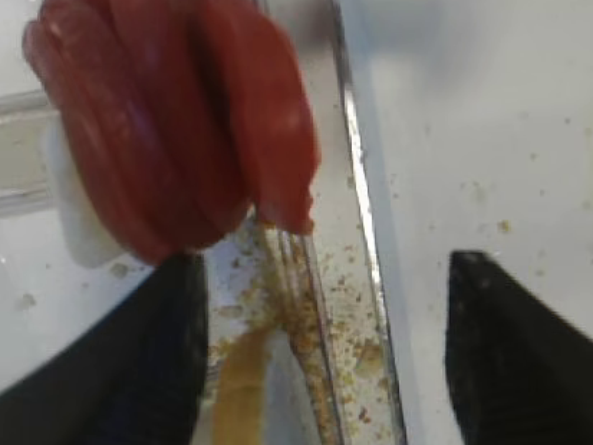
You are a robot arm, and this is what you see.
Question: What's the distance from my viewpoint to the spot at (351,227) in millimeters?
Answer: 236

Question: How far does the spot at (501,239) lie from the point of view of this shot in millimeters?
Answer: 236

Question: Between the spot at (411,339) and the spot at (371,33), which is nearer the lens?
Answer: spot at (371,33)

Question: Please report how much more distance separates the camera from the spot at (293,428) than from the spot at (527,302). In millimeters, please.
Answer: 99

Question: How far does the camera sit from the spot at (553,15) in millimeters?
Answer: 210

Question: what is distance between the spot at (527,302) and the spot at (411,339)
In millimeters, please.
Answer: 152

